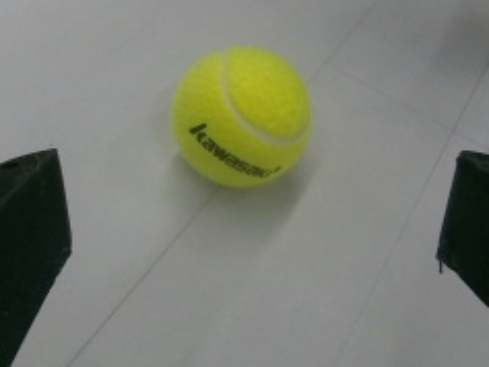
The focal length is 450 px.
How wide does the yellow-green tennis ball measure? (Unit: cm)
Around 6.3 centimetres across.

If I'm looking through this camera, how far away is the yellow-green tennis ball? (Unit: cm)
Estimated at 18.8 centimetres.

